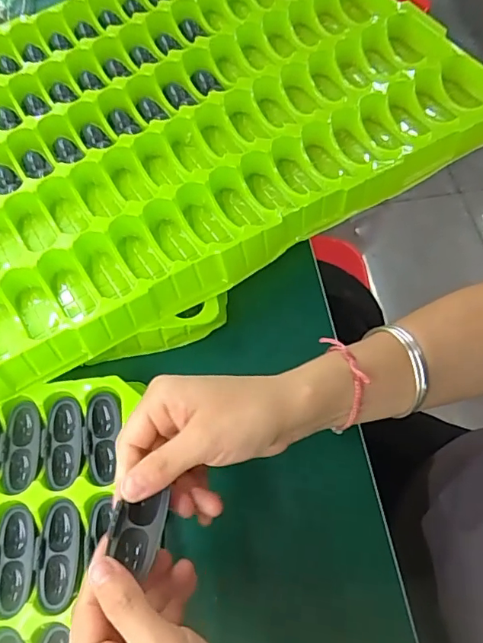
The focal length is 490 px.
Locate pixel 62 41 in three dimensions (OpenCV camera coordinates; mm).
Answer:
(-197, -301, 549)

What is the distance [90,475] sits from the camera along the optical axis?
0.323 meters

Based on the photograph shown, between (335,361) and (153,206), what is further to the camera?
(153,206)

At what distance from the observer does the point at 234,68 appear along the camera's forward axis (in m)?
0.526

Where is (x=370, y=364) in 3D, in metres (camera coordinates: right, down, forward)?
(0.081, 0.030, 0.318)

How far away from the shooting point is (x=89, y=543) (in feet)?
0.990

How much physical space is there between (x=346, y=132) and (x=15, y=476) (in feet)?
1.335

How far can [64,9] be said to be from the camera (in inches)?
21.47

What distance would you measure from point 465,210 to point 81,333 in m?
1.195

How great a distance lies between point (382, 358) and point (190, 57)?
36.1 centimetres

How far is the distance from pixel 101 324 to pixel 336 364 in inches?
6.58

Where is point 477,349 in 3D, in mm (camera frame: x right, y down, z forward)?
(156, 21, 344)

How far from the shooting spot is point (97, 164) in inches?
17.08

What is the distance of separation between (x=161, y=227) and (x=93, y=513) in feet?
0.792

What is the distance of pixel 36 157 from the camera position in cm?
46.0

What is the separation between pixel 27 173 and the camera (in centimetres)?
46.1

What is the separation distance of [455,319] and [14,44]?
0.522 metres

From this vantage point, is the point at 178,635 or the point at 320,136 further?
the point at 320,136

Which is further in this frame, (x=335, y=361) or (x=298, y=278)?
(x=298, y=278)

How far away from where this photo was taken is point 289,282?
424mm

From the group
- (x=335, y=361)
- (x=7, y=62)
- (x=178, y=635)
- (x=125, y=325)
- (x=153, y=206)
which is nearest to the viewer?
(x=178, y=635)

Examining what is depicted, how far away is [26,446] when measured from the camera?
0.335 meters

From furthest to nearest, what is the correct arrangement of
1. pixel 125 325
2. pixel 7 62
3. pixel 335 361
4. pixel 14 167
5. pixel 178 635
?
1. pixel 7 62
2. pixel 14 167
3. pixel 125 325
4. pixel 335 361
5. pixel 178 635
